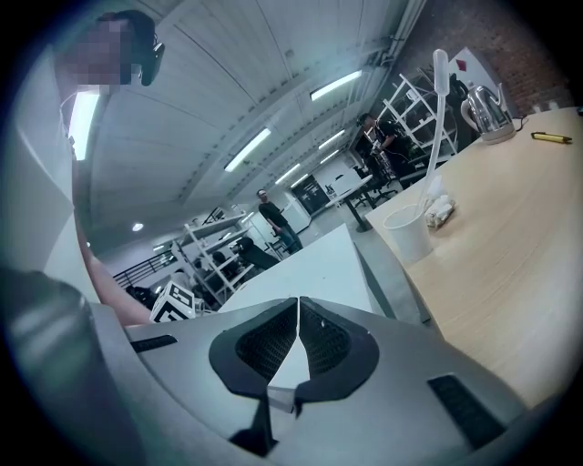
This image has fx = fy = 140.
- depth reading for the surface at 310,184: 16.5 feet
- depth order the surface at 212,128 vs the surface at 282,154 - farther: The surface at 282,154
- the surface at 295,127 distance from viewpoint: 10.5 feet
